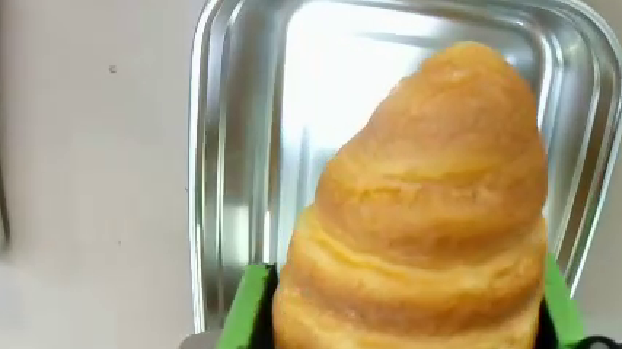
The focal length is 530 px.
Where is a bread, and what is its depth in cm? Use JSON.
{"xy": [407, 306], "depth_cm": 9.7}
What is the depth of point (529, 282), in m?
0.10
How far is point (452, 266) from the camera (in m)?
0.10
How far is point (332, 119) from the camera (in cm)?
20.7
